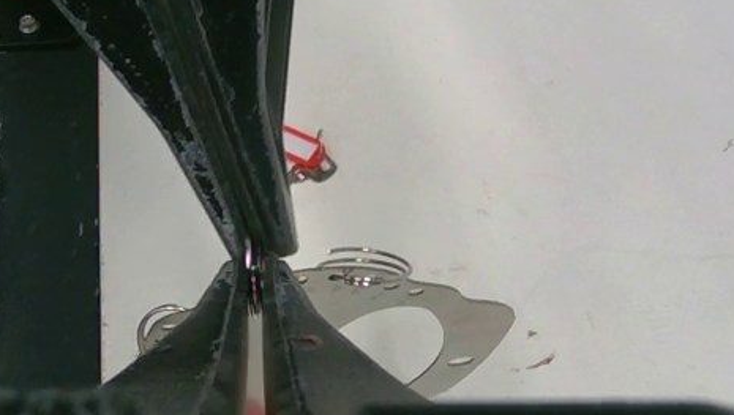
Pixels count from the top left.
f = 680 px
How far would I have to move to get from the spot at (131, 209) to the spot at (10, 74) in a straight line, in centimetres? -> 14.2 centimetres
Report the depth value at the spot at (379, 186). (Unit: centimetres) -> 43.2 centimetres
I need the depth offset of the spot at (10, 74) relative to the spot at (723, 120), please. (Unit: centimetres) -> -7.0 centimetres
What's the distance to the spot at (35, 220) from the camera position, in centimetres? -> 38.4 centimetres
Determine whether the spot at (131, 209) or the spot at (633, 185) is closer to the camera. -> the spot at (131, 209)
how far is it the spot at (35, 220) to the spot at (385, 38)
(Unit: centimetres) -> 27.3 centimetres
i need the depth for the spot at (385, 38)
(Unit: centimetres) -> 49.9 centimetres
